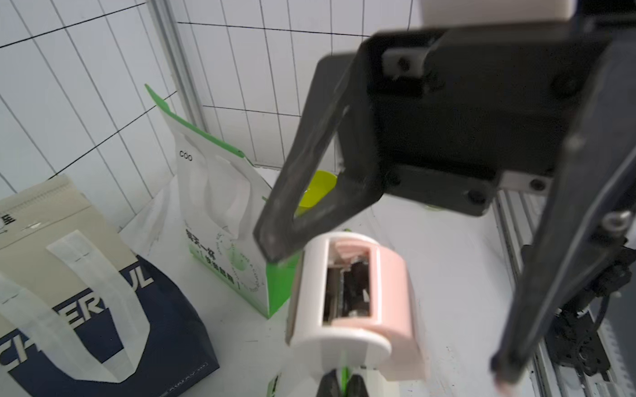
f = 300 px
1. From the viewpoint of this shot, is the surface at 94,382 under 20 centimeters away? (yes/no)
No
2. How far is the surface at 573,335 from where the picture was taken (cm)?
Roughly 38.2 centimeters
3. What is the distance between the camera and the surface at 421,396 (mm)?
Roughly 355 millimeters
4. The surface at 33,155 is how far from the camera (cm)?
Roughly 47.5 centimeters
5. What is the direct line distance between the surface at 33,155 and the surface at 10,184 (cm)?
Roughly 4.8 centimeters
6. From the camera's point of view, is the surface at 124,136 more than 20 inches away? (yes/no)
Yes
